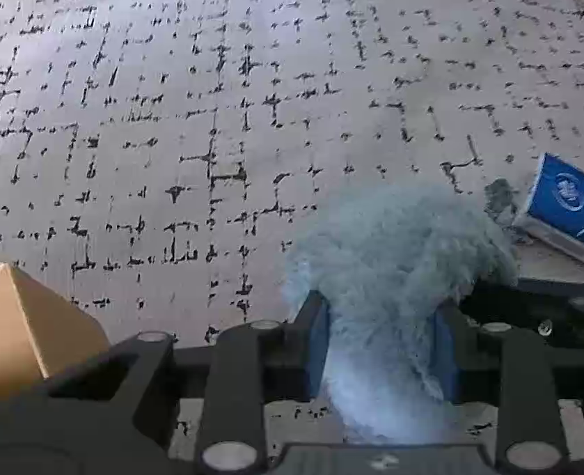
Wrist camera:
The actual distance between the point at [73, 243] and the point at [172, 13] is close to 209 millimeters.
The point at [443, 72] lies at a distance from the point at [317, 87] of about 89 millimeters.
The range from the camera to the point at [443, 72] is 332 millimeters.
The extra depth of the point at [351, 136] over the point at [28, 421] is 237 millimeters.
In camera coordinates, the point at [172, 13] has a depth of 384 millimeters.
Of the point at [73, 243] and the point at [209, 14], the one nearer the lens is the point at [73, 243].
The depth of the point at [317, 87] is 330 millimeters.
